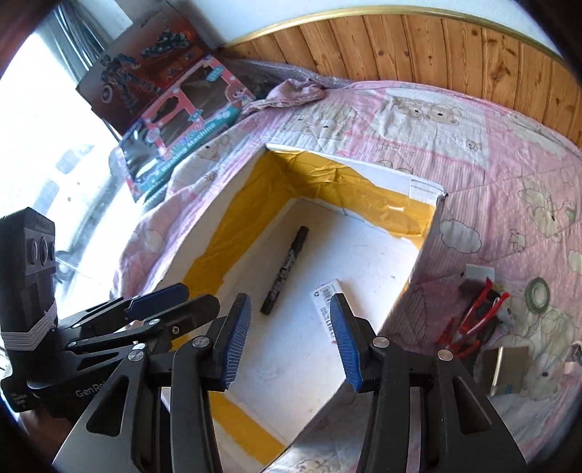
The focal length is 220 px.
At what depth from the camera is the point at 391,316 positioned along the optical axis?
0.130 metres

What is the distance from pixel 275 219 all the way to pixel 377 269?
0.566 ft

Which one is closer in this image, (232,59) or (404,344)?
(404,344)

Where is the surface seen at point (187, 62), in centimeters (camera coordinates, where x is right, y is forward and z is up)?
(-34.1, 52.0, 60.3)

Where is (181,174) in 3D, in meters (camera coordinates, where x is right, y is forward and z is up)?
(-0.277, 0.516, 0.173)

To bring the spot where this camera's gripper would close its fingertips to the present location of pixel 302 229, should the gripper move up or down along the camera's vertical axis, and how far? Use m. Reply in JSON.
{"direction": "up", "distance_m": 0.053}

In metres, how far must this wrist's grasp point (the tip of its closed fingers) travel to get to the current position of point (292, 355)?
0.162

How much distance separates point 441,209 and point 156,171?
68.1 cm

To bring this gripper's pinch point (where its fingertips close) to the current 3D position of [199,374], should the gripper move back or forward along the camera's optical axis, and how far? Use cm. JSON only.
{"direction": "back", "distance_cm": 6.9}

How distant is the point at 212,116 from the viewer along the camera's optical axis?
543mm

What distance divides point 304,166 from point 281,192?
7.7cm

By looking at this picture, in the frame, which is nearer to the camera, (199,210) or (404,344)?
(404,344)

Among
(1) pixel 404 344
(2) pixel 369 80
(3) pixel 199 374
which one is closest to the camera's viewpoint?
(3) pixel 199 374

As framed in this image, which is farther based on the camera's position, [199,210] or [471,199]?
[199,210]

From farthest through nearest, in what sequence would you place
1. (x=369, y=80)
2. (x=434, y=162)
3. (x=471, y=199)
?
(x=369, y=80), (x=434, y=162), (x=471, y=199)

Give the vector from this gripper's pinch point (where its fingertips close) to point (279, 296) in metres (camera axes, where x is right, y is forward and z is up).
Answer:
(-0.014, 0.168, -0.039)

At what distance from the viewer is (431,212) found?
18.1 centimetres

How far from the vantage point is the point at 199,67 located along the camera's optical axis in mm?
528

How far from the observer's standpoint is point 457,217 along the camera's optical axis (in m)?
0.247

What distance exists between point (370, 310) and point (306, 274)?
0.098 meters

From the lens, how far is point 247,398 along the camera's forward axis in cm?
24.1

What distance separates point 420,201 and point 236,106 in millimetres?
555

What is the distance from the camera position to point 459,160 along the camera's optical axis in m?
0.278

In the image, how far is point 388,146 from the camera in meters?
0.349

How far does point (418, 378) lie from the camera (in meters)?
0.061

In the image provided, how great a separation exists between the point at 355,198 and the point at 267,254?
0.501 feet

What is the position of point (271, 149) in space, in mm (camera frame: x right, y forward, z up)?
(-21, 273, 118)
